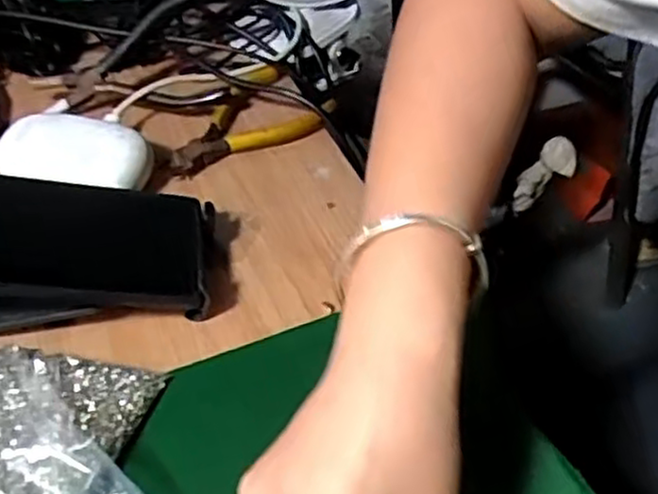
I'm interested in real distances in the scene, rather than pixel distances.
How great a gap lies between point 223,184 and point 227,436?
17.8 centimetres

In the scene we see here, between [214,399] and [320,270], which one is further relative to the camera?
[320,270]

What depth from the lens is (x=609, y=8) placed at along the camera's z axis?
27.5 centimetres

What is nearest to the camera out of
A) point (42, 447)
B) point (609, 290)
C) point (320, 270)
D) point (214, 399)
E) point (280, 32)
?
point (42, 447)

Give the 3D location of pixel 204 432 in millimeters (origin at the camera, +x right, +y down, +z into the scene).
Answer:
(-55, 82, 326)

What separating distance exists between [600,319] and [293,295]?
114.7cm

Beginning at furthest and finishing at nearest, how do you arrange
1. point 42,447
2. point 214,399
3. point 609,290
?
point 609,290 > point 214,399 > point 42,447

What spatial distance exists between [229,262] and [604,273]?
1159 mm

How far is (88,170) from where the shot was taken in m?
0.44

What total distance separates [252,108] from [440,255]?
29.6 centimetres

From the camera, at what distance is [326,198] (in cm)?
43.6

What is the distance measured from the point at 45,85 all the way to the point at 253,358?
0.935 ft

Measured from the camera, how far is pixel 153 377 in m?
0.34

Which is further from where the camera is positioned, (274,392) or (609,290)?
(609,290)

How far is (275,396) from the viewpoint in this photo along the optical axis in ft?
1.11

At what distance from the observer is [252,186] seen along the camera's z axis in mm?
453

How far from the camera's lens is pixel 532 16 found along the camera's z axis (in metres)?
0.30

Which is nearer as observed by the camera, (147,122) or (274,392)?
(274,392)

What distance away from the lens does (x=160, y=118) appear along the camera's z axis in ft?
1.65

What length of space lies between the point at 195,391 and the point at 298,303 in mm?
70

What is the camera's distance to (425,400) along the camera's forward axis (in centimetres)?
22.9

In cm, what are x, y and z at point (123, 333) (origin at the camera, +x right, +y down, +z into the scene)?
(-10.4, 4.4, 37.8)

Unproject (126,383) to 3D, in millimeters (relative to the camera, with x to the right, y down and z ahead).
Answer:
(-92, 62, 337)
